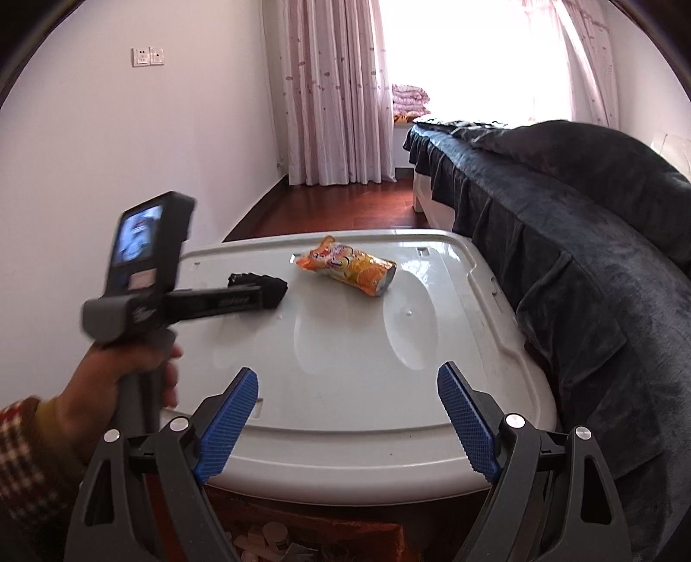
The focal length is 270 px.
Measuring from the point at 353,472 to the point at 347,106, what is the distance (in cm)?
197.1

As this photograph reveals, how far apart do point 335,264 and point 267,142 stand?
164.9 centimetres

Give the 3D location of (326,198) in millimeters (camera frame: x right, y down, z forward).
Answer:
(-142, -685, 1695)

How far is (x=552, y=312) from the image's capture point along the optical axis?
0.789 feet

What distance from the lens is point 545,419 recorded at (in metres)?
0.198

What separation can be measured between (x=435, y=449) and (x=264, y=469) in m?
0.157

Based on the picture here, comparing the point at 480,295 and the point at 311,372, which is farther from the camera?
the point at 480,295

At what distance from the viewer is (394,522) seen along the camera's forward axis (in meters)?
0.199

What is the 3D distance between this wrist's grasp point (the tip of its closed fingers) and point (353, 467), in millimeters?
130

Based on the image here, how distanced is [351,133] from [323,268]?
5.495 ft

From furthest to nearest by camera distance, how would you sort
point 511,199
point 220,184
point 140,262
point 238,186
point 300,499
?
point 238,186 > point 220,184 > point 511,199 > point 300,499 > point 140,262

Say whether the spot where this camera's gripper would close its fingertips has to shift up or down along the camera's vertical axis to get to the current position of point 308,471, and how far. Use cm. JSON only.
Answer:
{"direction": "down", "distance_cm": 11.3}

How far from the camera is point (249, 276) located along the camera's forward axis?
1.205 ft

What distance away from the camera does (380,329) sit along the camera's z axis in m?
0.330

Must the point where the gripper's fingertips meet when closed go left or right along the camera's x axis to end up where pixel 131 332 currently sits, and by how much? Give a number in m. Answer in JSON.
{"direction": "left", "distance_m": 0.129}

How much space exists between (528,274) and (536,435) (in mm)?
309

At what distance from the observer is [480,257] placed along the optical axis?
16.41 inches

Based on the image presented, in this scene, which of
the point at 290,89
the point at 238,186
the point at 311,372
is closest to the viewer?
the point at 311,372

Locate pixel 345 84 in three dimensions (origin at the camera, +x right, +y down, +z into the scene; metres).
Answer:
(-0.015, -1.472, 1.376)

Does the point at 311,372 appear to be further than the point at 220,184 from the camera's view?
No

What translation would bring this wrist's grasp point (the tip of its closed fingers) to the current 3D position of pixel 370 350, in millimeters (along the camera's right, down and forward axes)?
(25, 22, 177)

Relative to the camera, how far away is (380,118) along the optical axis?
154.8 centimetres

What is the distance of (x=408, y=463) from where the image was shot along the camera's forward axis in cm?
20.1

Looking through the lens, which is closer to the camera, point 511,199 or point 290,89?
point 511,199

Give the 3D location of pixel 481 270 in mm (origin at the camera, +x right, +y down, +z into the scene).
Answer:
(216, -48, 390)

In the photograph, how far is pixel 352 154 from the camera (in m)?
1.725

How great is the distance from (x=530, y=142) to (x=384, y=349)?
18.27 inches
